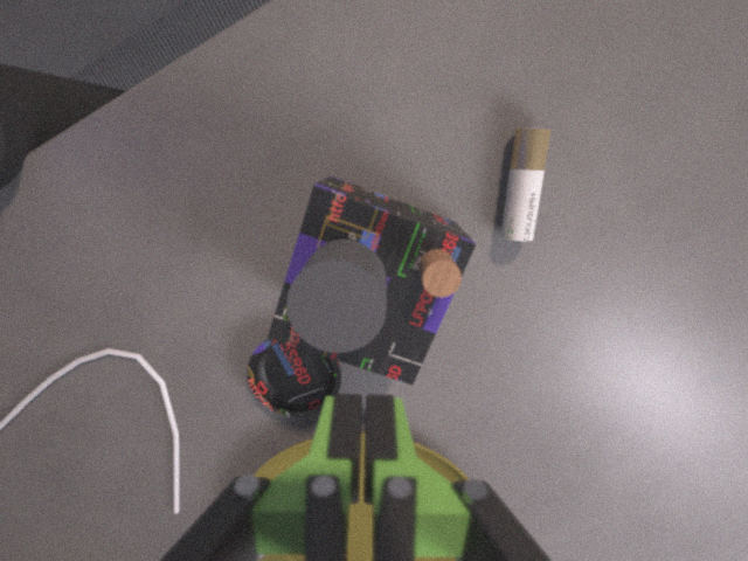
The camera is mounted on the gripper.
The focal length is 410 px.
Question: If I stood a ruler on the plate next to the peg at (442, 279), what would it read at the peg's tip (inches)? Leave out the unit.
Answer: 0.9

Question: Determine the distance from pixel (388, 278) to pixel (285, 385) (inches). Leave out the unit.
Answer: 6.1

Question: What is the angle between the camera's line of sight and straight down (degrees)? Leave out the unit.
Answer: 18

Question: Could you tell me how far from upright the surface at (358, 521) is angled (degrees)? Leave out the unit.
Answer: 90

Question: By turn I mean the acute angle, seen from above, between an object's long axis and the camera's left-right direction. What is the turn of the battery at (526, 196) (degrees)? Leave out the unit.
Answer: 88

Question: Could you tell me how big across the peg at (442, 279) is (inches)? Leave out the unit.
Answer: 0.8

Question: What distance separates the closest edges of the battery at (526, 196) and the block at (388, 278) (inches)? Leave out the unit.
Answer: 1.2

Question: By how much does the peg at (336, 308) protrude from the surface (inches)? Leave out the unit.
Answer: 1.6

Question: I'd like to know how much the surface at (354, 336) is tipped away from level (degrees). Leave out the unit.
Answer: 0

